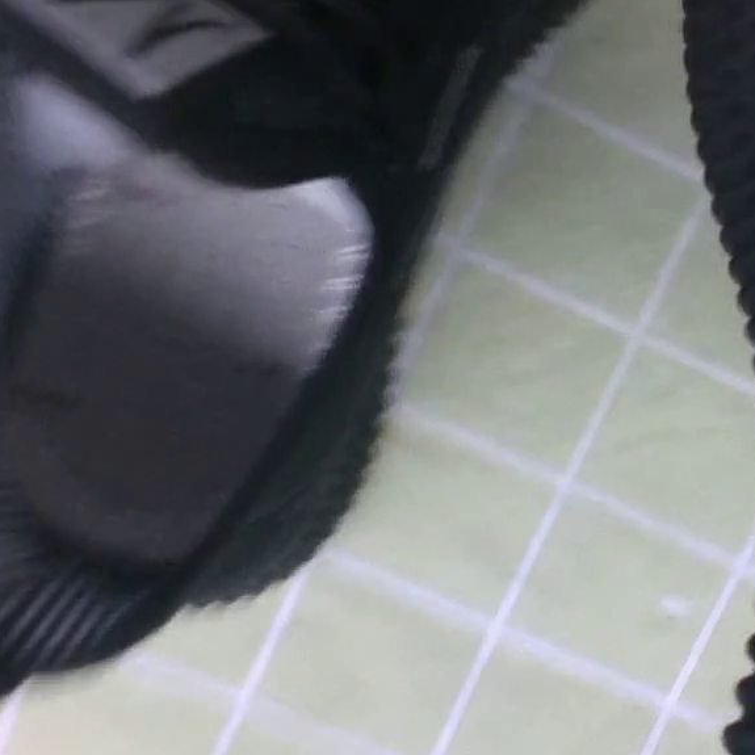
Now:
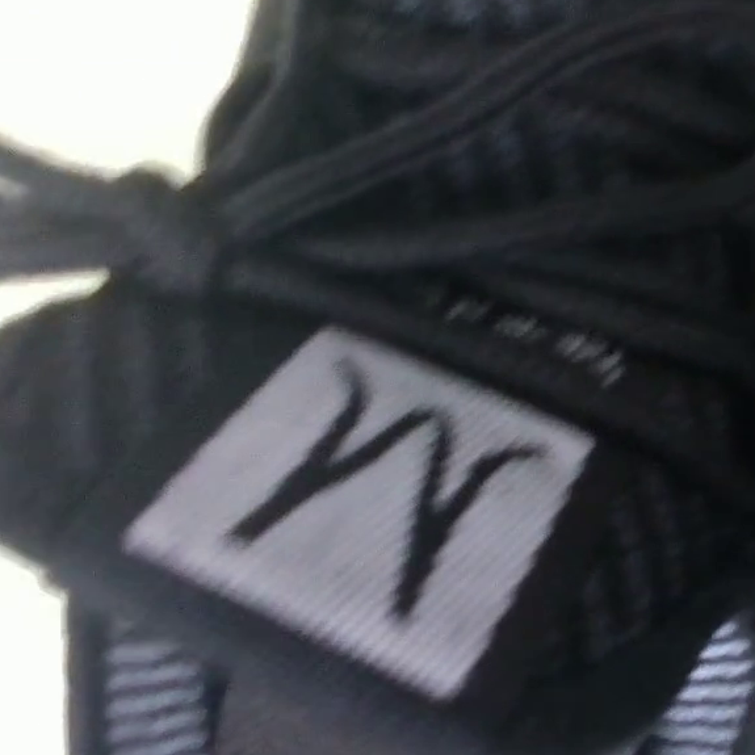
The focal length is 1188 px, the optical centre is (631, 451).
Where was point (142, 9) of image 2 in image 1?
out of view
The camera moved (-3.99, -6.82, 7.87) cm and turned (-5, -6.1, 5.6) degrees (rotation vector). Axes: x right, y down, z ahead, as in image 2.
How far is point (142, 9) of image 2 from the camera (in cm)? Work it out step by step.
Match in image 1: out of view, so can't triangulate
Estimated depth ≈ 18.8 cm
